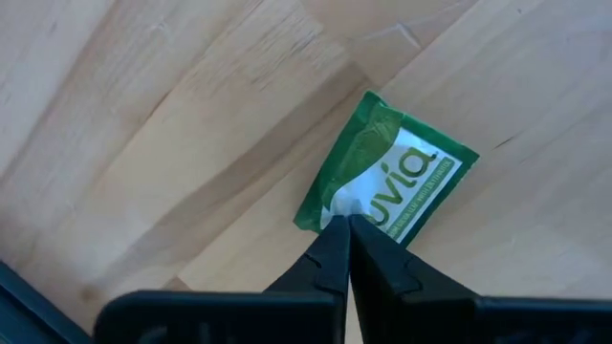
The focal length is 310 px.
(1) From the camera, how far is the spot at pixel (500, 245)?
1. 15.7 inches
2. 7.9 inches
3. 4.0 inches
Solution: 3.
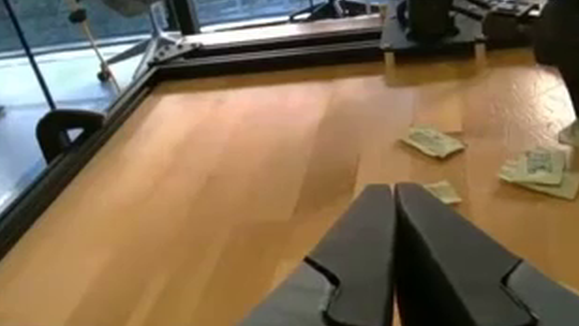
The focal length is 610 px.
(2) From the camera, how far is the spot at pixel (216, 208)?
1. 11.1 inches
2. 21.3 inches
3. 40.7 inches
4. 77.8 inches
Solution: 2.
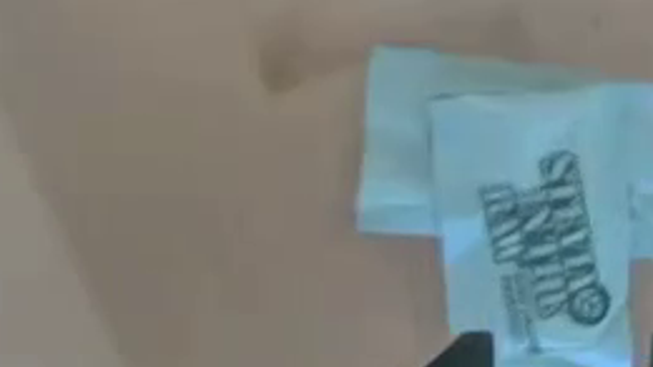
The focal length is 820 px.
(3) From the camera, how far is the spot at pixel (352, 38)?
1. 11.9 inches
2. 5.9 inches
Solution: 2.
